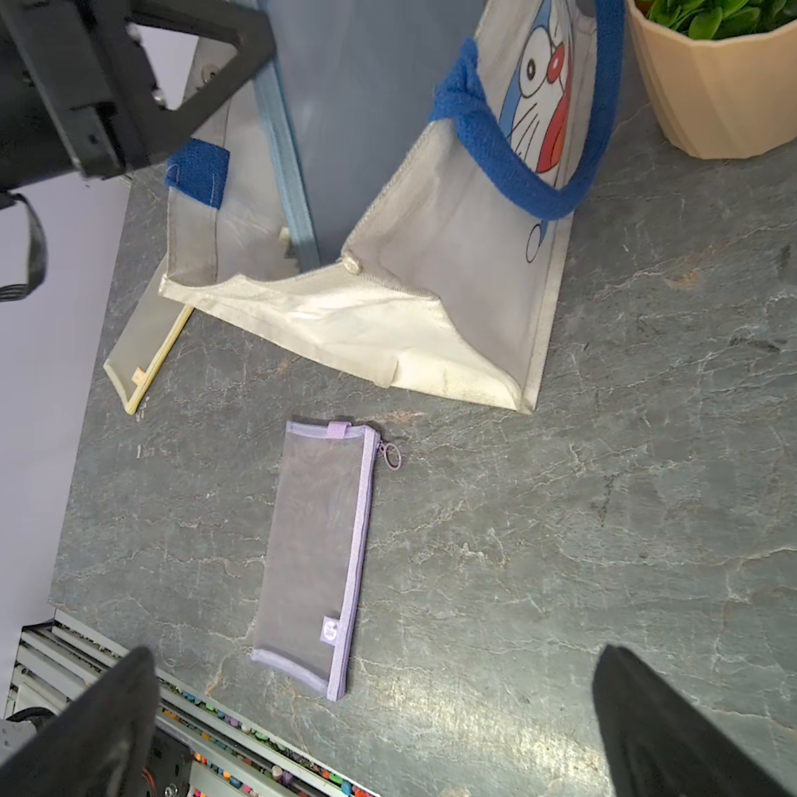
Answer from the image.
if the hand moves 300 millimetres straight ahead, does it still fall short of the canvas bag at column 424, row 311 Answer: Nope
I'd like to know the vertical offset, gripper frame, from my fingers' line to the canvas bag at column 424, row 311. Tell me briefly. Answer: 21 millimetres up in the tool frame.
